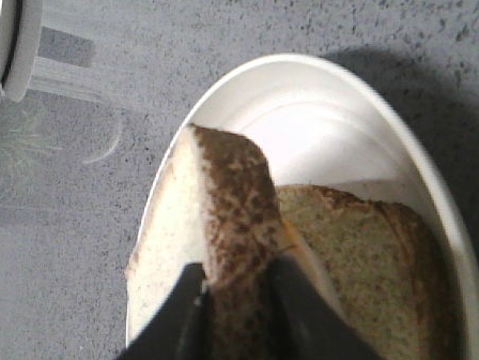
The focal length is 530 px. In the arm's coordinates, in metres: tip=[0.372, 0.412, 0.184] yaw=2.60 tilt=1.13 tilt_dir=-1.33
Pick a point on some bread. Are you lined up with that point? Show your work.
Bread: at (381, 257)
Spot straight below the gripper: (357, 303)
Error right in the picture: about 0.008 m
Error up in the picture: about 0.010 m
Picture right, in the arm's axes = (cos(yaw), sin(yaw)) = (cos(2.60), sin(2.60)) = (-0.857, 0.516)
Picture up, in the arm's axes = (-sin(yaw), cos(yaw)) = (-0.516, -0.857)
Move = error right * picture right + error up * picture up = 0.008 * (-0.857, 0.516) + 0.010 * (-0.516, -0.857) = (-0.012, -0.004) m
Target = tip + move = (0.372, 0.412) + (-0.012, -0.004) = (0.360, 0.408) m
Distance to move = sqrt((-0.012)^2 + (-0.004)^2) = 0.013 m
Lined up (within 0.02 m)? 0.013 < 0.02, so yes
